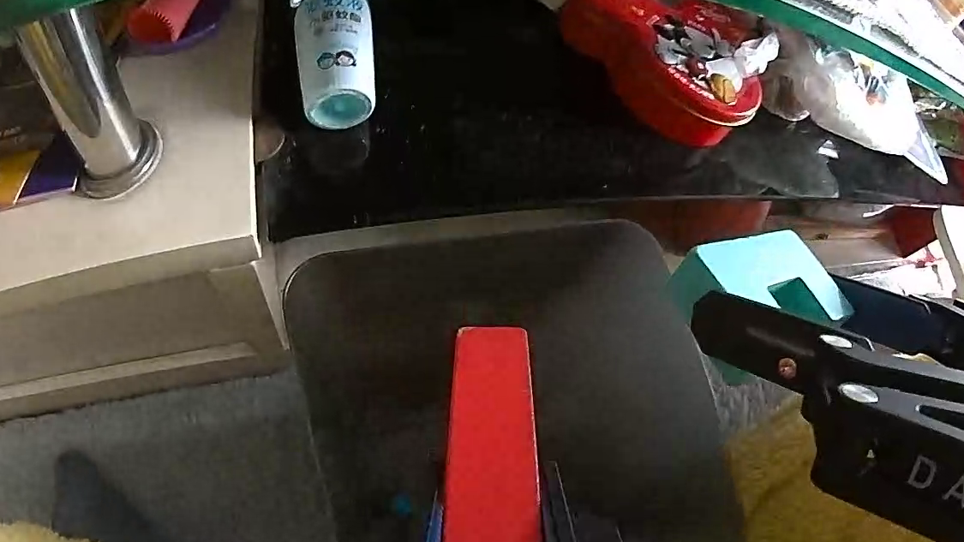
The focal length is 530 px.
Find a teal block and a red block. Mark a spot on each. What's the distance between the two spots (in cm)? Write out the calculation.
Teal block: pixel (751, 277), depth ≈ 14.6 cm
Red block: pixel (491, 454), depth ≈ 11.2 cm
Offset in the image plane ≈ 9.0 cm
Depth offset = 14.6 - 11.2 = 3.4 cm
Total distance = √(offset in the image plane² + depth offset²) = √(9.0² + 3.4²) = 9.6 cm
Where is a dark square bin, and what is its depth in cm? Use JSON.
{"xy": [579, 326], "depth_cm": 24.7}
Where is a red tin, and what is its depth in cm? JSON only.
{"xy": [655, 60], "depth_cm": 28.7}
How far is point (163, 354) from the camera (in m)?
0.333
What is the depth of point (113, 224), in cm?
20.5
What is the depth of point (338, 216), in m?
0.251
